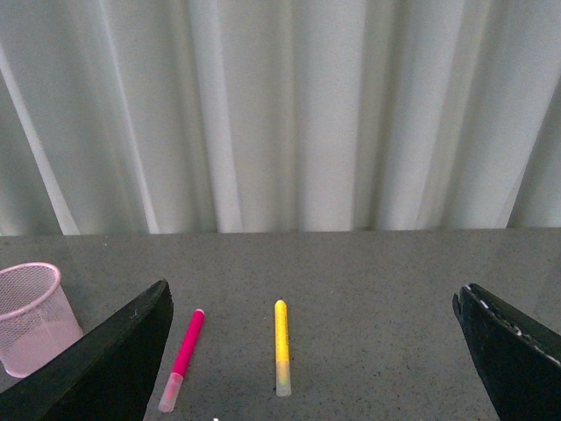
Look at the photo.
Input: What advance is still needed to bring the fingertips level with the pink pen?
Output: around 13.5 centimeters
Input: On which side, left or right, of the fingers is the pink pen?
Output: left
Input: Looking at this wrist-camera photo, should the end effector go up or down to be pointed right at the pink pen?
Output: down
